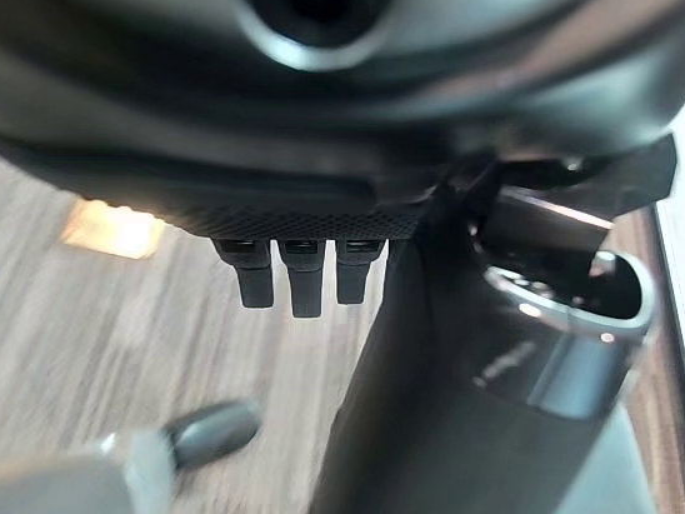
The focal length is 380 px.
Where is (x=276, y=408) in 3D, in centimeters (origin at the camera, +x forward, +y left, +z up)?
(56.3, 10.0, -23.0)

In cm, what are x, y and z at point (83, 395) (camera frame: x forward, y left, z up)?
(51.9, 36.0, -19.3)

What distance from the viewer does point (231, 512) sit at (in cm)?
50.7

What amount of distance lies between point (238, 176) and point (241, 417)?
1.834ft

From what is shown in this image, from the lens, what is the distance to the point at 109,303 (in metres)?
0.57

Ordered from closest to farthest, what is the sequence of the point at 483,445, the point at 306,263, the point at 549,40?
the point at 549,40
the point at 483,445
the point at 306,263

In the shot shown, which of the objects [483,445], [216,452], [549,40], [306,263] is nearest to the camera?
[549,40]

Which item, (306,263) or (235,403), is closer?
(306,263)

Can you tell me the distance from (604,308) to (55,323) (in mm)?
670

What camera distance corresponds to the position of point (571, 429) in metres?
0.07

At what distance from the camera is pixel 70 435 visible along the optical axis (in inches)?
19.69

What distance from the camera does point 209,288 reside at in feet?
1.97

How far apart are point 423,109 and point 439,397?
53 millimetres

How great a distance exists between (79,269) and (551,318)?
2.203 feet

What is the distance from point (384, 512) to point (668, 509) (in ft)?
2.94

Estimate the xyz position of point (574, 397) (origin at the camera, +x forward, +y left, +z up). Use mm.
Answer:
(62, -39, -24)

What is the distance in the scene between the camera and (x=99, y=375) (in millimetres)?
531

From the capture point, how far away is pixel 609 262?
0.07 m

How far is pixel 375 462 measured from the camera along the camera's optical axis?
83mm

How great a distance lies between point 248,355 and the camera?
0.58m

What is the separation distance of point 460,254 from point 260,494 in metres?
0.58

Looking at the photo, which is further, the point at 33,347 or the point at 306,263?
the point at 33,347

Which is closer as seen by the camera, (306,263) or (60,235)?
(306,263)
